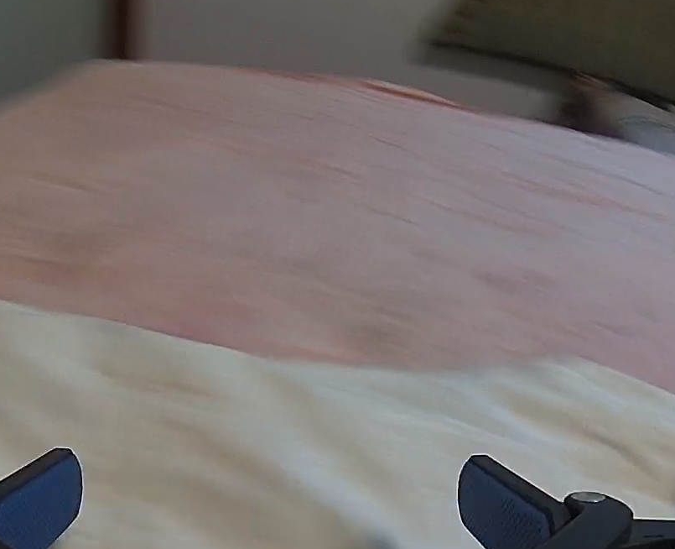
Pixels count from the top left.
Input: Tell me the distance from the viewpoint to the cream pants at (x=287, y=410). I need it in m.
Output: Estimated at 0.231 meters.
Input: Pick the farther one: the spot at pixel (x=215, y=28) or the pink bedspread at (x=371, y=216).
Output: the spot at pixel (x=215, y=28)
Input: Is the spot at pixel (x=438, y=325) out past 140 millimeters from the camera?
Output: yes
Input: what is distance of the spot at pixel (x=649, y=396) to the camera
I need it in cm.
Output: About 26.5 centimeters.
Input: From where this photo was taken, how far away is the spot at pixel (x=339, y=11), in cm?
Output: Close to 143.6 centimeters.
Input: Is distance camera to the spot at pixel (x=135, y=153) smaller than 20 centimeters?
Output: no
